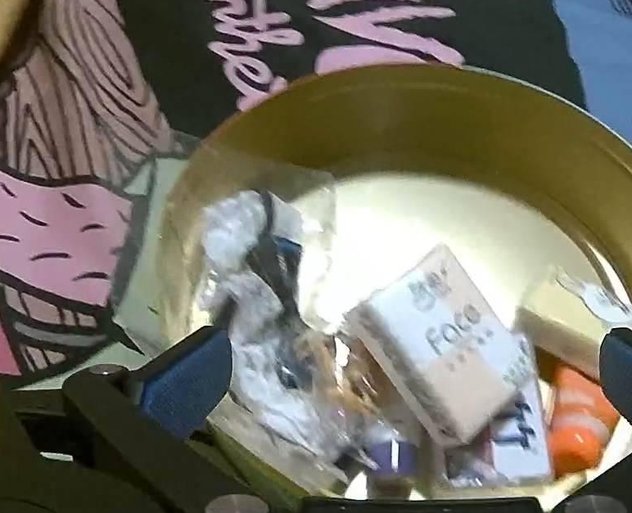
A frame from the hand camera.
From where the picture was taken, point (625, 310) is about 12.2 in away.
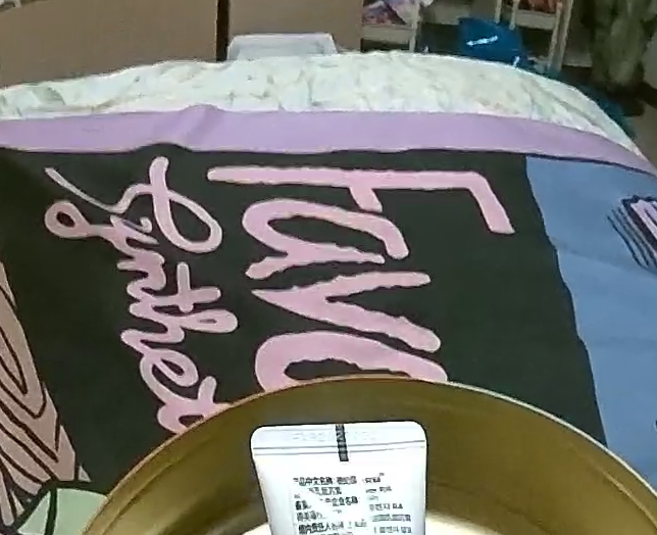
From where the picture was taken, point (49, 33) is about 76.8 in away.
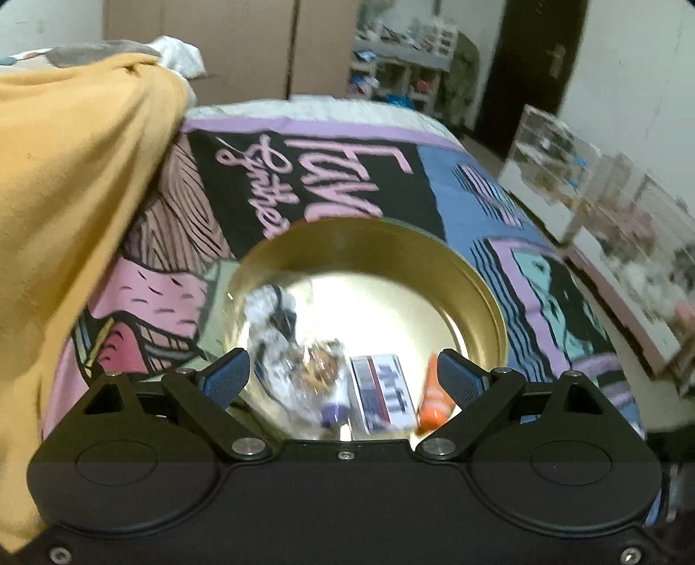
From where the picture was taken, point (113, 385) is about 2.8 in away.
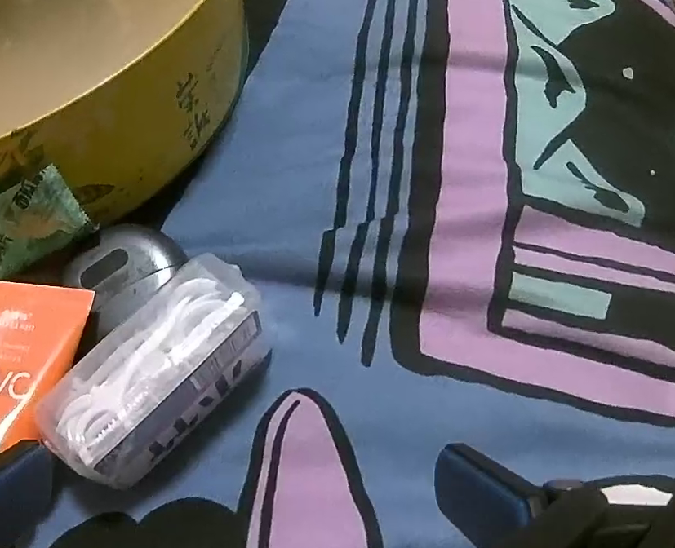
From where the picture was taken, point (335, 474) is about 8.9 in away.
